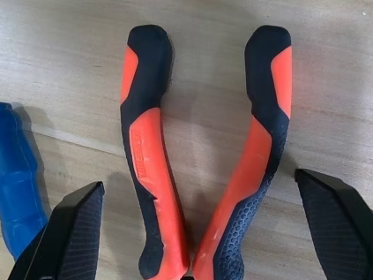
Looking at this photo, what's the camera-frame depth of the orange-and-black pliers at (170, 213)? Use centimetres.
12.2 centimetres
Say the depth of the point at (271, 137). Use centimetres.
11.4 centimetres
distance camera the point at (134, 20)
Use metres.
0.135 metres
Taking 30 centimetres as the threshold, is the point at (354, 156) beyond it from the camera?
no
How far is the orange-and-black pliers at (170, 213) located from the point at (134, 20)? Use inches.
2.9 inches
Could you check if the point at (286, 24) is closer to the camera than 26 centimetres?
yes
